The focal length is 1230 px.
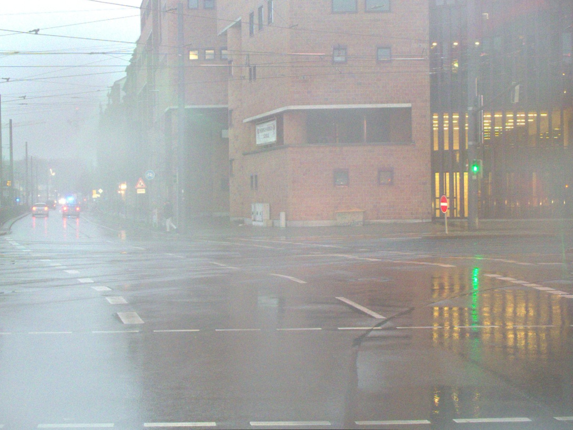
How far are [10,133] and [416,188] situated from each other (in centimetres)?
2202

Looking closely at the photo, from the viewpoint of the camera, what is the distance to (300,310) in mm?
68463

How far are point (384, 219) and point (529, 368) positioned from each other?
24745mm

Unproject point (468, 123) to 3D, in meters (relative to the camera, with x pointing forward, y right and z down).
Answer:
(66.37, 9.89, -4.93)

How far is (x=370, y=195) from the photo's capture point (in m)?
66.6

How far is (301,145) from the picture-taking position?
6679 centimetres

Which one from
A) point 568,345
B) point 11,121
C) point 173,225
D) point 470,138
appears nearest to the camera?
point 568,345

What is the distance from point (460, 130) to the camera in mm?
66179

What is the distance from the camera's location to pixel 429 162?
66.3m

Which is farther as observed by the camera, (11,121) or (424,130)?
(424,130)

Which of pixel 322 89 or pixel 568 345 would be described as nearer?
pixel 568 345

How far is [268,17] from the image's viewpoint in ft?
244

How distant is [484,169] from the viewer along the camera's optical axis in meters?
58.2

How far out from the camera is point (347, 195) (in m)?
66.7

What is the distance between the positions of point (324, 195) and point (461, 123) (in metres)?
8.34

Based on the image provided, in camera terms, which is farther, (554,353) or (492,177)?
(492,177)

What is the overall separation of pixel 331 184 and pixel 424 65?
8.14 m

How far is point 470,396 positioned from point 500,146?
56.4m

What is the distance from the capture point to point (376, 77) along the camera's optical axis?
218 feet

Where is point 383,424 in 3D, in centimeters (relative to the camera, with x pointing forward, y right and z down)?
(818, 64, 138)

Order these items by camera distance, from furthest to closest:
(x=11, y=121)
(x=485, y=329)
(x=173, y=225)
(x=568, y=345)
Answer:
(x=173, y=225)
(x=11, y=121)
(x=568, y=345)
(x=485, y=329)

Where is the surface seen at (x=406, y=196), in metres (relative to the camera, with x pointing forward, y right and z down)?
(66.41, 6.52, -0.97)

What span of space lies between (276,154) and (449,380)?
62570 millimetres
